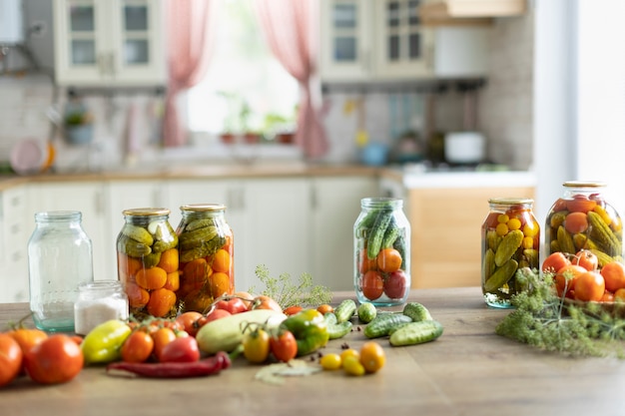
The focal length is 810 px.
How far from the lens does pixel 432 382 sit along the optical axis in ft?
4.49

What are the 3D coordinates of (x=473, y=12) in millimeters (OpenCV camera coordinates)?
(912, -1107, 4562)

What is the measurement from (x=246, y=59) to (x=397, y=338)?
15.5 feet

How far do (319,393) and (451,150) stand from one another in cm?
411

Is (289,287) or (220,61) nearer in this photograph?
(289,287)

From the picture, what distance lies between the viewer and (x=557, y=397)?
4.25 feet

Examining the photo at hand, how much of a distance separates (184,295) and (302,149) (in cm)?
419

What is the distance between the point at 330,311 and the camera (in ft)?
5.74

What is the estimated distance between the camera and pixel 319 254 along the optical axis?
5.30 meters

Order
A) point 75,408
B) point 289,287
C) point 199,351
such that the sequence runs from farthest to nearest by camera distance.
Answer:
point 289,287 → point 199,351 → point 75,408

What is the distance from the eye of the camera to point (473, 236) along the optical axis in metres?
4.44

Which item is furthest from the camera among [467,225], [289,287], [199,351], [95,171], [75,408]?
[95,171]

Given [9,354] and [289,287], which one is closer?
[9,354]

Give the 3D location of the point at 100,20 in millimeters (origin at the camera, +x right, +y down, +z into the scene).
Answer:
(-1417, -1254, 5387)

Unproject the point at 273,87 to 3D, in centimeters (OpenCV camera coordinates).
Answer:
(-30, -91, 609)

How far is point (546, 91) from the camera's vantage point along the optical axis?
4453mm

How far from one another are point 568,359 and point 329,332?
1.50 ft

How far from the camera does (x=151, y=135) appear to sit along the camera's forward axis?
5.86 m

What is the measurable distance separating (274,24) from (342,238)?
1.66 metres

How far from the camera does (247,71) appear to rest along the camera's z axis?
239 inches

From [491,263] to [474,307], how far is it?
0.38 feet

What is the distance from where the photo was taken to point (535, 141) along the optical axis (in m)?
4.49

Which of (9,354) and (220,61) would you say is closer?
(9,354)
